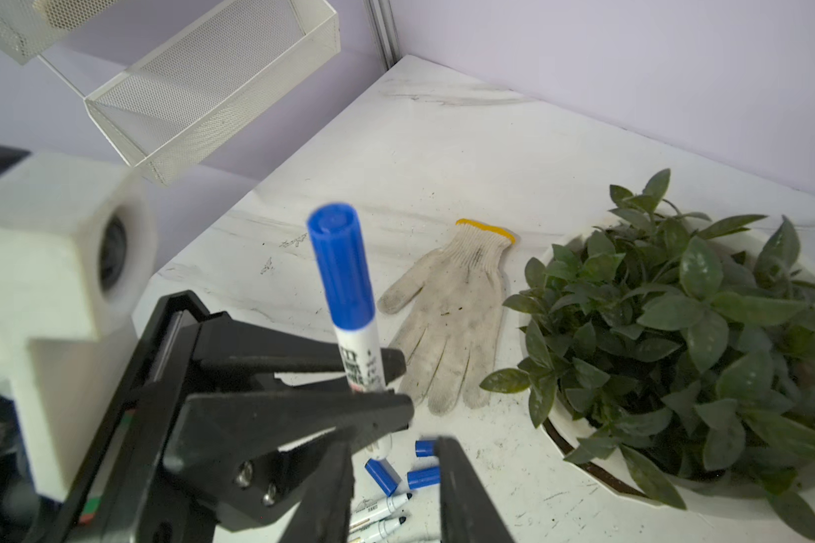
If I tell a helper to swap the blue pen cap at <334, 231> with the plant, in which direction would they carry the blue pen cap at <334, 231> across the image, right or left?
right
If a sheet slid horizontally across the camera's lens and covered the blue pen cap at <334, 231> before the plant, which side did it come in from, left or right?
left
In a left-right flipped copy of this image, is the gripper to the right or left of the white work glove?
right
